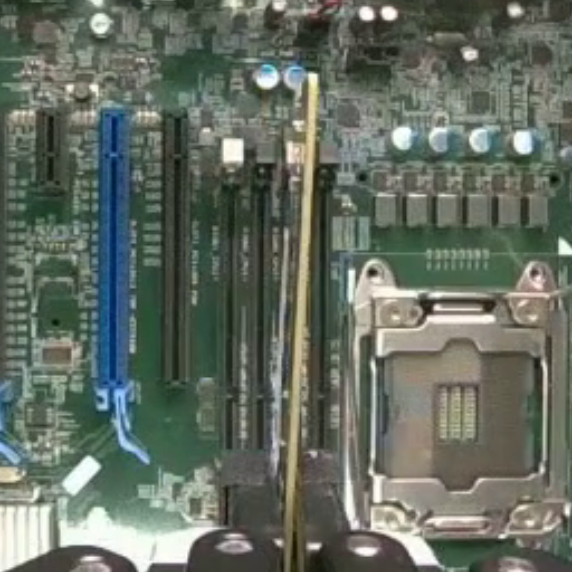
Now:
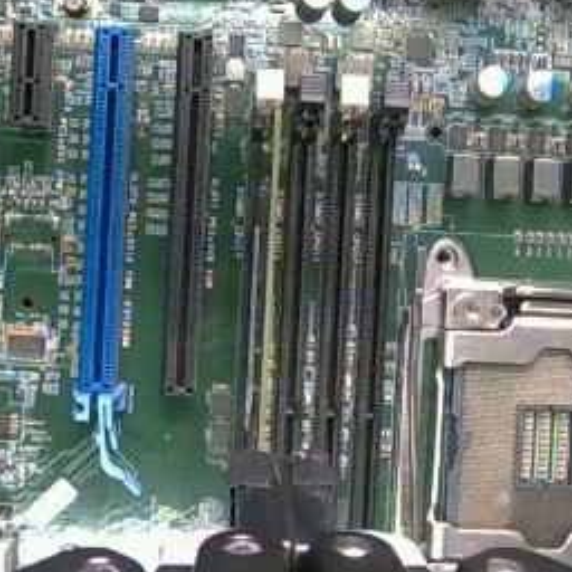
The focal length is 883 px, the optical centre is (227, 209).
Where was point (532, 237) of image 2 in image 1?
[440, 254]
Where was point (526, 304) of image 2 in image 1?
[437, 306]
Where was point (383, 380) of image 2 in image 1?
[330, 369]
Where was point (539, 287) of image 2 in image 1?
[446, 292]
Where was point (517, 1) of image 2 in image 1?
[420, 73]
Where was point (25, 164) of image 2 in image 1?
[49, 216]
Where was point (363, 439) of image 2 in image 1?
[317, 414]
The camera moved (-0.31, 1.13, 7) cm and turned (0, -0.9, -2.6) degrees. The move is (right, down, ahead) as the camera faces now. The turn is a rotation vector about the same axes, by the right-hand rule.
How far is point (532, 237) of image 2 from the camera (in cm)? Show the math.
In image 1: (440, 254)
Lens distortion: small
Without the rotation = (440, 254) rotated by (0, 0.9, 2.6) degrees = (452, 264)
Disparity in x = 452 - 532 = -80 px
Pixels from centre = 452 - 227 = 225 px
Depth = (focal length * move right - pixels from centre * move ahead) / disparity = (883 * (-0.31) - 225 * 7) / (-80) = (-273.73 - 1575) / (-80) = -1848.73 / (-80) = 23.1 cm
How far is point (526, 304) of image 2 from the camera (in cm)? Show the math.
In image 1: (437, 306)
Lens distortion: small
Without the rotation = (437, 306) rotated by (0, 0.9, 2.6) degrees = (447, 316)
Disparity in x = 447 - 526 = -79 px
Pixels from centre = 447 - 227 = 220 px
Depth = (focal length * move right - pixels from centre * move ahead) / disparity = (883 * (-0.31) - 220 * 7) / (-79) = (-273.73 - 1540) / (-79) = -1813.73 / (-79) = 23.0 cm
